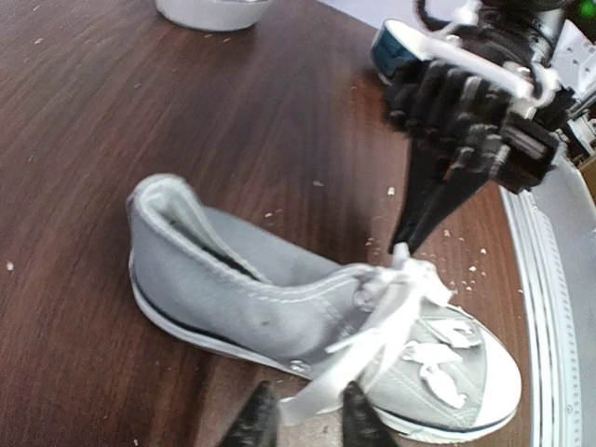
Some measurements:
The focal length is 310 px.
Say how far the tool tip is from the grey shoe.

1.7 inches

